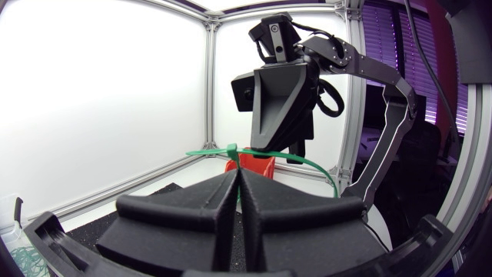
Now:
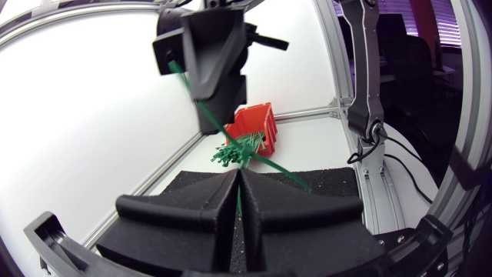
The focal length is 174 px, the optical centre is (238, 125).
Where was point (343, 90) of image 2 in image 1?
[346, 162]
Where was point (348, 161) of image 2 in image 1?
hidden
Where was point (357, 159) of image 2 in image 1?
hidden
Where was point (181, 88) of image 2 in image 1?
[198, 105]
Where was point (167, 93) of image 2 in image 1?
[184, 106]
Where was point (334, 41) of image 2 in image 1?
[353, 115]
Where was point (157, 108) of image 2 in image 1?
[170, 116]
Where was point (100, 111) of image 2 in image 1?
[117, 99]
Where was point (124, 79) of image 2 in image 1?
[150, 78]
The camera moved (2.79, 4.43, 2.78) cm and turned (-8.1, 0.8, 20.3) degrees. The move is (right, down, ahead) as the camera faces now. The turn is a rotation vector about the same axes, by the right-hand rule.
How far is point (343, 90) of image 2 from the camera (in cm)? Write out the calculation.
Same point in image 1: (346, 162)
Lens distortion: too large to triangulate
Depth by eye ~ 61.0 cm
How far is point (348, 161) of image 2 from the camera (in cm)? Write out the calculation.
Same point in image 1: hidden, so can't triangulate
Depth by eye ~ 33.5 cm
